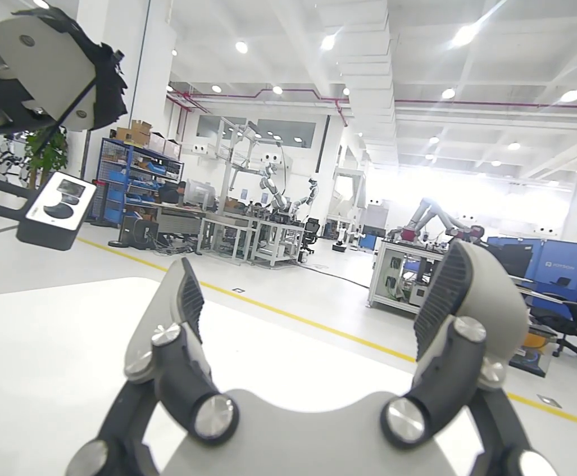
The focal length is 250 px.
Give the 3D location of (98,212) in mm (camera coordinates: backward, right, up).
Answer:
(-4513, -3120, 412)

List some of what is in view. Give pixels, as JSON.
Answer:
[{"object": "zip tie", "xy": [63, 115]}]

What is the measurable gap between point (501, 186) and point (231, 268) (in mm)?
6773

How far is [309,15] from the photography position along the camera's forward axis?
171.89 inches

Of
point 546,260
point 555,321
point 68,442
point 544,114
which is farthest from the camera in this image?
point 544,114

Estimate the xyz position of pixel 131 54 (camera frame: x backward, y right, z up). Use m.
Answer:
(-4.283, -2.444, 2.891)

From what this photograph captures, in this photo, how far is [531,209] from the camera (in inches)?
217.70

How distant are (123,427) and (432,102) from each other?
7.281 meters

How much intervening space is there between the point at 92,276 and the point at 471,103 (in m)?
7.318

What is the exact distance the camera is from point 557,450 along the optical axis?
1329 mm

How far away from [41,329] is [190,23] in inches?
264.04

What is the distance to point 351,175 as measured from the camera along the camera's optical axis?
6.758 meters

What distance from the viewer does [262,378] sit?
47.3cm

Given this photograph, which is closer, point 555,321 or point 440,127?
point 555,321

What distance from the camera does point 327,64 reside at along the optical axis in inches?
207.41

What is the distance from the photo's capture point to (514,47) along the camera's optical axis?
150.49 inches

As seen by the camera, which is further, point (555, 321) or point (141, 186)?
point (141, 186)

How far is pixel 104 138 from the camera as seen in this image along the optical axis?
4.048 metres
